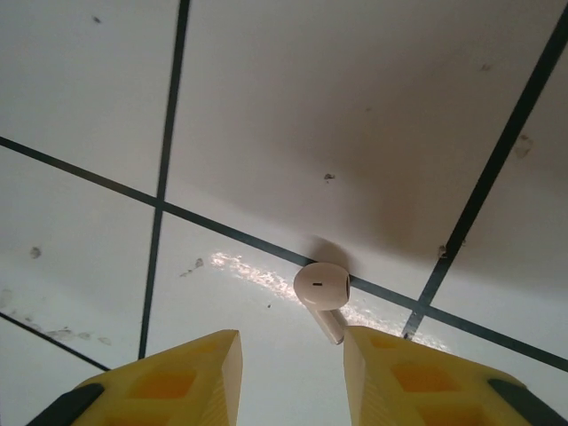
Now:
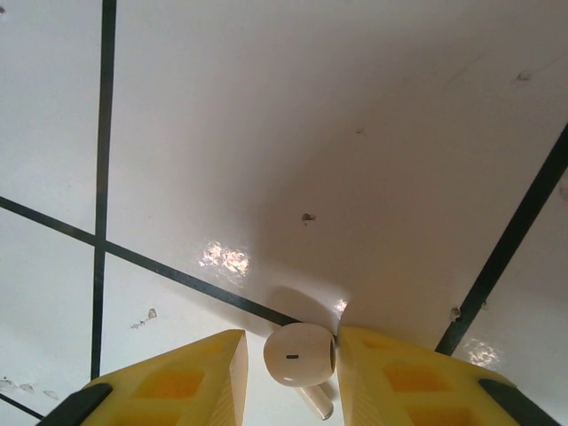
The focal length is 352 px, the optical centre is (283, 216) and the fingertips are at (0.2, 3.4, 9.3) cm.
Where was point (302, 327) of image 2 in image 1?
[324, 266]
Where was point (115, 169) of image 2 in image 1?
[178, 143]
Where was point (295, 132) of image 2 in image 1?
[321, 110]
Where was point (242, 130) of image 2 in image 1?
[281, 109]
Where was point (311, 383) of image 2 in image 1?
[330, 307]
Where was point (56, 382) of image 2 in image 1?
[110, 330]
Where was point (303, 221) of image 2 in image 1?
[326, 179]
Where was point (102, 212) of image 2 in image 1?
[163, 177]
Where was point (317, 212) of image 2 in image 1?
[336, 172]
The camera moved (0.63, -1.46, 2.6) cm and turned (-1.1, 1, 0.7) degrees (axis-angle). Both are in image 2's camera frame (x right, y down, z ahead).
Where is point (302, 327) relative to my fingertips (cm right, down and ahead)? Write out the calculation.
In image 1: (324, 266)
Lens distortion: small
Corrected for the turn = (324, 266) rotated by (1.1, -1, -0.7) degrees = (318, 259)
Shift in y = 259 - 327 = -68 px
Pixels from centre = 259 - 216 = 43 px
Depth = (focal length × move down - pixels from centre × move ahead) / shift = (352 × (-1.46) - 43 × 2.6) / (-68) = (-513.92 - 111.8) / (-68) = -625.72 / (-68) = 9.2 cm
Right of the camera = (x - centre x) × depth / focal length = (302 - 283) × 9.2 / 352 = 0.5 cm
Down from the camera = (y - centre y) × depth / focal length = (327 - 216) × 9.2 / 352 = 2.9 cm
From the fingertips = (right, down, depth) - fingertips = (0.5, 2.9, 9.2) - (0.2, 3.4, 9.3) = (0.3, -0.5, -0.1) cm
Between the fingers? yes
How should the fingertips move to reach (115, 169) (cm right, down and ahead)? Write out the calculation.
In image 1: (178, 143)
Lens distortion: small
Corrected for the turn = (178, 143) rotated by (1.1, -1, -0.7) degrees = (170, 137)
Shift in x = 170 - 115 = 55 px
Pixels from centre = 170 - 283 = -113 px
Depth = (focal length × move right - pixels from centre × move ahead) / shift = (352 × 0.63 - (-113) × 2.6) / 55 = (221.76 - (-293.8)) / 55 = 515.56 / 55 = 9.4 cm
Right of the camera = (x - centre x) × depth / focal length = (115 - 283) × 9.4 / 352 = -4.5 cm
Down from the camera = (y - centre y) × depth / focal length = (169 - 216) × 9.4 / 352 = -1.3 cm
From the fingertips = (right, down, depth) - fingertips = (-4.5, -1.3, 9.4) - (0.2, 3.4, 9.3) = (-4.7, -4.7, 0.1) cm
Between the fingers? no
